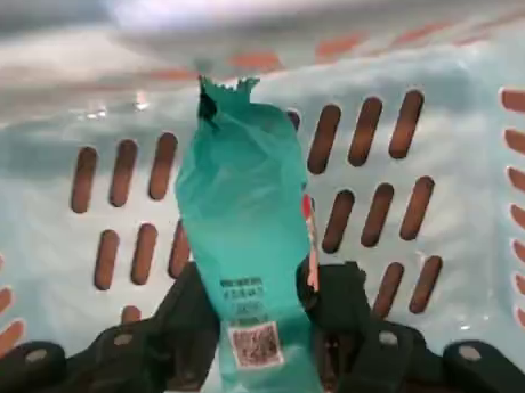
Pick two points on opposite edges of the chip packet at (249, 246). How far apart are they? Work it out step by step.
Actual size ≈ 3.0 cm
Endpoints: (191, 252), (313, 240)
Size in pixels = √((313 - 191)² + (252 - 240)²) = 123 px
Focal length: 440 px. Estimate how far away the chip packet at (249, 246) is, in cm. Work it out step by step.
Distance = focal length × actual size / size in pixels = 440 × 3.0 / 123 = 10.7 cm
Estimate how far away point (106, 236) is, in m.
0.243
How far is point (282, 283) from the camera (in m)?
0.110
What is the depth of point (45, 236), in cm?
24.2
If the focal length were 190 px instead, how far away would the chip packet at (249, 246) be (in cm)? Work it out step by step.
Distance = focal length × actual size / size in pixels = 190 × 3.0 / 123 = 4.6 cm
